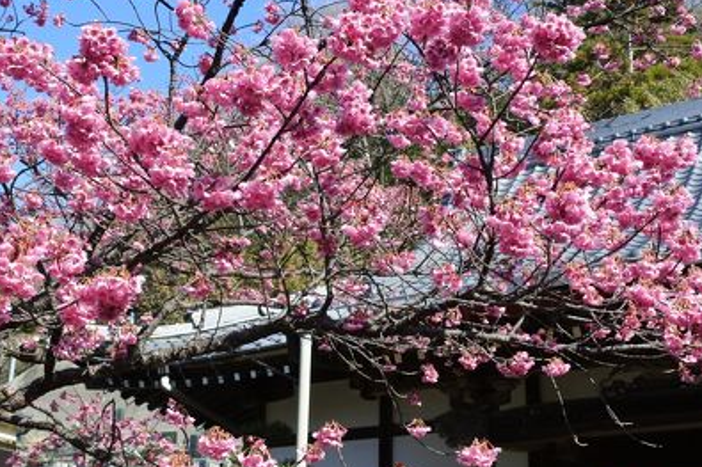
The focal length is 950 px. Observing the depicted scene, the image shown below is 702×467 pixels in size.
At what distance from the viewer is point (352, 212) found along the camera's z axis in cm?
506

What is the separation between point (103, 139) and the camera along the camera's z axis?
3.82 meters

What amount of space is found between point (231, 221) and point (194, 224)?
1.54 metres

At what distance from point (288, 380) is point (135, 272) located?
3.23m

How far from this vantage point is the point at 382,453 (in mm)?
7070

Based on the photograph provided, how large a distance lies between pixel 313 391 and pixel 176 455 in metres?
3.32

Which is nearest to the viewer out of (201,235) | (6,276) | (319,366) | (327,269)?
(6,276)

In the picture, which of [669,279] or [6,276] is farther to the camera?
[669,279]

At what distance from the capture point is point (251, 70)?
3641 millimetres

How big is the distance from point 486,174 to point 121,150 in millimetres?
1566

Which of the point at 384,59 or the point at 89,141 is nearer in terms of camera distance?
the point at 89,141

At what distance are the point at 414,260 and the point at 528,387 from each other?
48.8 inches

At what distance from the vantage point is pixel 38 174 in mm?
5826

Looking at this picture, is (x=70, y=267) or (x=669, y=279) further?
(x=669, y=279)

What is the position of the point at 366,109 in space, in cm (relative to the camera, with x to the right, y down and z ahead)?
(6, -51, 387)

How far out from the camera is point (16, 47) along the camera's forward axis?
399 centimetres

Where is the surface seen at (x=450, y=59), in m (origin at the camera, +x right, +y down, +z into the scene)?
(0.41, -0.71, 3.90)

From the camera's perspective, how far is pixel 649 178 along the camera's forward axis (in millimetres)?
4880

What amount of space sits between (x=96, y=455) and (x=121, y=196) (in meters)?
1.28

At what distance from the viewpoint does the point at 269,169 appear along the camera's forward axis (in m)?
3.91

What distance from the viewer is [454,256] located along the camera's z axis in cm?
632

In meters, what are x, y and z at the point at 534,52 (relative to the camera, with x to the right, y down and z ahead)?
(0.75, -0.75, 3.94)

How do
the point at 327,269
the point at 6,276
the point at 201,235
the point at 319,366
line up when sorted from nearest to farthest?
the point at 6,276 → the point at 327,269 → the point at 201,235 → the point at 319,366
